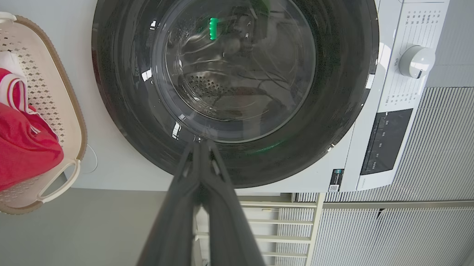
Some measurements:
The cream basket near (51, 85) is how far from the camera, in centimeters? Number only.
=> 42.2
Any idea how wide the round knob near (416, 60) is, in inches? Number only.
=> 1.9
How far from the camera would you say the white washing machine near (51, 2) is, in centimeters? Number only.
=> 37.8
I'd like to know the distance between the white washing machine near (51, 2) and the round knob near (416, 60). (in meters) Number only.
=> 0.612
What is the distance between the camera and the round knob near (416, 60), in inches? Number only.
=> 13.4
